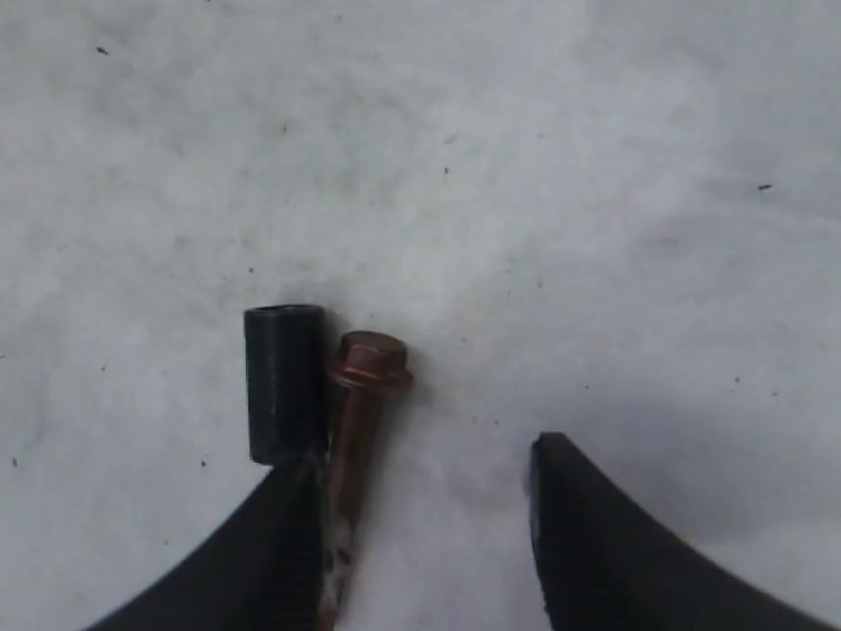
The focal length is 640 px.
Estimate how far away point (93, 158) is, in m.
0.151
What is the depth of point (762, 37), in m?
0.137
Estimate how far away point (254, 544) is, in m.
0.082
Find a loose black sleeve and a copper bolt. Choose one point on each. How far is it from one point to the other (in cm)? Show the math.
Loose black sleeve: pixel (285, 383), depth ≈ 13.7 cm
Copper bolt: pixel (356, 433), depth ≈ 14.1 cm
Gap in the image plane ≈ 1.9 cm
Depth gap = 14.1 - 13.7 = 0.4 cm
Straight-line distance = sqrt(gap in the image plane^2 + depth gap^2) = sqrt(1.9^2 + 0.4^2) = 1.9 cm
